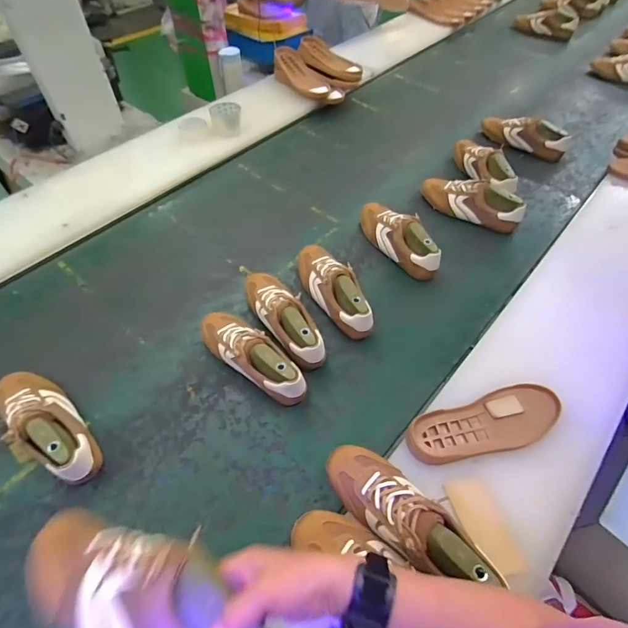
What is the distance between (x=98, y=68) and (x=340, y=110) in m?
0.744

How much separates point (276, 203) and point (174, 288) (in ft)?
1.176

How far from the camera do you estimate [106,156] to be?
1068 mm

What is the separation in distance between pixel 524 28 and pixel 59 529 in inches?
95.47

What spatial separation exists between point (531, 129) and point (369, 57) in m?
0.765

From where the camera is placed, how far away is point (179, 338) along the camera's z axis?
823 millimetres

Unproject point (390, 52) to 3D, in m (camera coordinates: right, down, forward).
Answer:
(0.320, -1.089, 1.639)

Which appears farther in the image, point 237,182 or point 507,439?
point 237,182

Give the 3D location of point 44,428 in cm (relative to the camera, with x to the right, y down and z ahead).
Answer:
(-41.6, 17.6, 61.4)

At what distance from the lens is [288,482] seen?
0.639 m

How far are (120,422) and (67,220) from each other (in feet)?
1.770

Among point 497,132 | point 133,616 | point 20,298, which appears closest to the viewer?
point 133,616

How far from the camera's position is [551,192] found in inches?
43.64

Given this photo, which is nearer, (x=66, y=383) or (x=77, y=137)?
(x=66, y=383)

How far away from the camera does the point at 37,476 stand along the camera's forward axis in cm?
65.3

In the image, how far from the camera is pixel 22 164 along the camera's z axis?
116.5 cm

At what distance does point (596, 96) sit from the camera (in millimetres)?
1518

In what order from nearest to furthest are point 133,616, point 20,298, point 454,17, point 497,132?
point 133,616, point 20,298, point 497,132, point 454,17

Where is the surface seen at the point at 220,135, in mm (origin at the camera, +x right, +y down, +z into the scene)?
(-274, -524, 1159)

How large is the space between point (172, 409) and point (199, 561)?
0.387 meters

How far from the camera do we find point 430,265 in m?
0.868

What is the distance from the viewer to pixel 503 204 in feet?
3.186

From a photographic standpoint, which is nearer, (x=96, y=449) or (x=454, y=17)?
(x=96, y=449)
